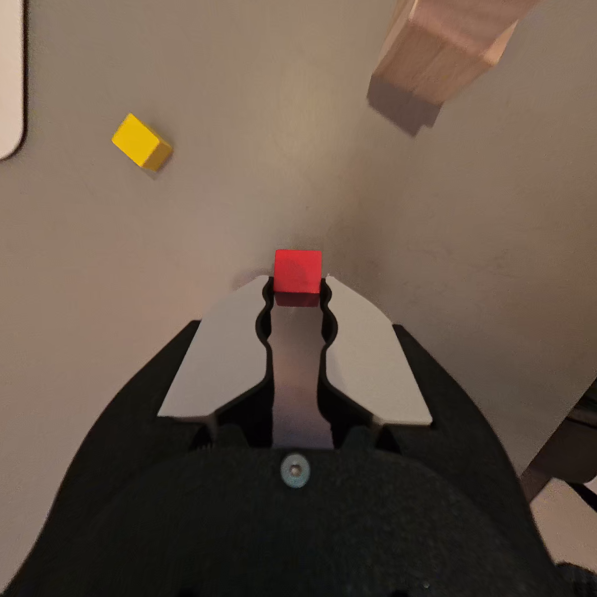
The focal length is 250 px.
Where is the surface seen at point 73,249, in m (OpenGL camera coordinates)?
(-0.166, 0.036, -0.185)

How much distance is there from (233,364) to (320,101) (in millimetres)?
179

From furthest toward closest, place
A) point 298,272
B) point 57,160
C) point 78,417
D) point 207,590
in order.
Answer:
point 78,417 > point 57,160 > point 298,272 > point 207,590

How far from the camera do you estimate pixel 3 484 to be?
0.820 ft

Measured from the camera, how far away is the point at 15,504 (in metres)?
0.259

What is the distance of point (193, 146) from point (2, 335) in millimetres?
216

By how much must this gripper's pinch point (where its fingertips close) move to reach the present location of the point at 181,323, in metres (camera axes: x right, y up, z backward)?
(-0.097, -0.031, -0.065)

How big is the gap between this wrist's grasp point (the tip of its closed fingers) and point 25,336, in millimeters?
232

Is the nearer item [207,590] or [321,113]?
[207,590]

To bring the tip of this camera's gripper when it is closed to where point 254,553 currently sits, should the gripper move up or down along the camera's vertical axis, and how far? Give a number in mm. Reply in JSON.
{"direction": "down", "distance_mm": 50}

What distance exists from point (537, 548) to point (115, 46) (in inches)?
10.61

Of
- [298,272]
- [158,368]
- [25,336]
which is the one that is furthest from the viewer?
[25,336]

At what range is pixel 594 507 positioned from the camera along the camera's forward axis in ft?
2.074

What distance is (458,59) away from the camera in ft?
0.425

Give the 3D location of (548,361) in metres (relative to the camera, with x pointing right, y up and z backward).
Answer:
(0.243, -0.062, -0.244)

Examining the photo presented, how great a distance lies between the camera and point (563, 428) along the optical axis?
0.341 m

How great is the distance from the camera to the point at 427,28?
0.118 m

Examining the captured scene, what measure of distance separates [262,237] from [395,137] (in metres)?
0.117

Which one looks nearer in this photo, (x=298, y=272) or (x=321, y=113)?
(x=298, y=272)

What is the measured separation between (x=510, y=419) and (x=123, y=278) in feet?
1.290

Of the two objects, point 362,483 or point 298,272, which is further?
point 298,272

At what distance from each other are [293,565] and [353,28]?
9.50 inches

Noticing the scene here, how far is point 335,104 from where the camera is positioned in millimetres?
167

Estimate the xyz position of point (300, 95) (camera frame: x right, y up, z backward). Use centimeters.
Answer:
(0.1, 13.3, -16.4)

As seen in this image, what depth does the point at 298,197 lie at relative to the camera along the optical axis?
0.184m

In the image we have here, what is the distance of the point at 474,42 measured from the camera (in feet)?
0.389

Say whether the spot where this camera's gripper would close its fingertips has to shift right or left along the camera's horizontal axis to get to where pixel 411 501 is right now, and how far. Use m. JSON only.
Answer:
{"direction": "right", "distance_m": 0.021}
